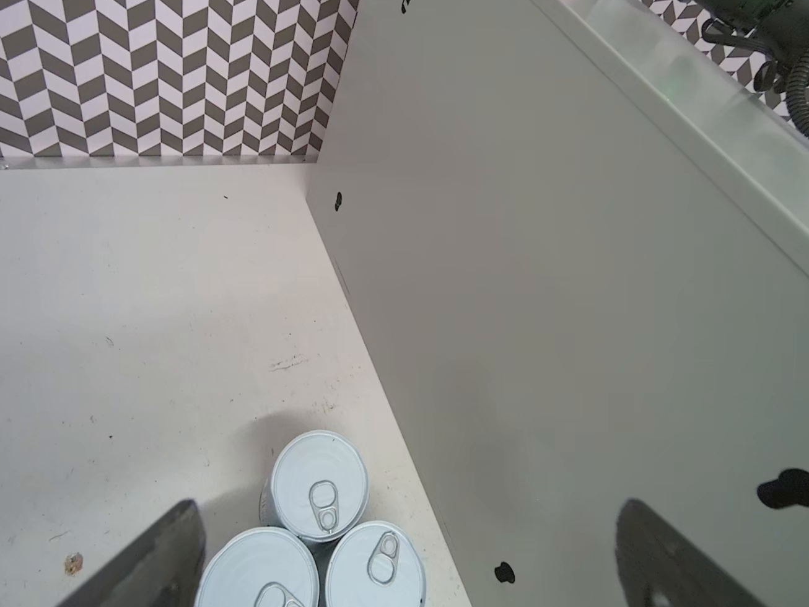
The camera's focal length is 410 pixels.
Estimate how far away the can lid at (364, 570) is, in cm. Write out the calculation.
Actual size: about 7.0 cm
Endpoints: (327, 570), (424, 570)
Size in the image = 424 - 327 = 97 px
Depth = focal length * actual size / size in the image = 410 * 7.0 / 97 = 29.6 cm
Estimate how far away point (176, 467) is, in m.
0.333
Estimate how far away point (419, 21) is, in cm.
32.8
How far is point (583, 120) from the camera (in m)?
0.227
